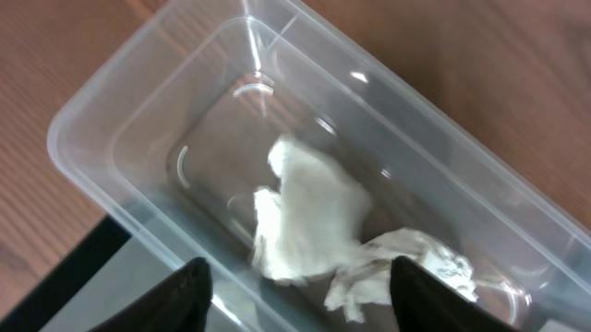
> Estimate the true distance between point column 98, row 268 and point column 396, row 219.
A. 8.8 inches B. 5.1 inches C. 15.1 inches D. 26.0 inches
A
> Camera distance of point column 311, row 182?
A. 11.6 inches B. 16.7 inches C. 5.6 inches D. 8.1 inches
D
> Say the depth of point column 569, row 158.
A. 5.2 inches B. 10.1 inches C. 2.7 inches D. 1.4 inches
B
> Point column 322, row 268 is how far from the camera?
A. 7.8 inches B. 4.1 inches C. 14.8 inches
A
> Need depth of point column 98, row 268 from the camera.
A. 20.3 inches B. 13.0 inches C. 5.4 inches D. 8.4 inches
D
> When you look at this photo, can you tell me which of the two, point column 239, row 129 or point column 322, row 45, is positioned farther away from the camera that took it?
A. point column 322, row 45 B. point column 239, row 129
B
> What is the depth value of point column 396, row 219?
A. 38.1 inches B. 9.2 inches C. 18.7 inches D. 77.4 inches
B
